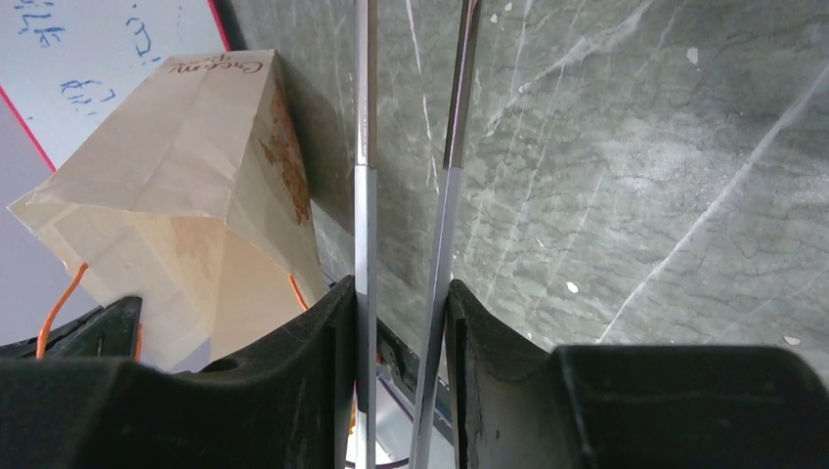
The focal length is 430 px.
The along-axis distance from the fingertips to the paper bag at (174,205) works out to 102 mm.
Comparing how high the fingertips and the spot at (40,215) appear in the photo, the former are lower.
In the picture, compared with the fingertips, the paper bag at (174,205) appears higher.
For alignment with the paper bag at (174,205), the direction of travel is left.
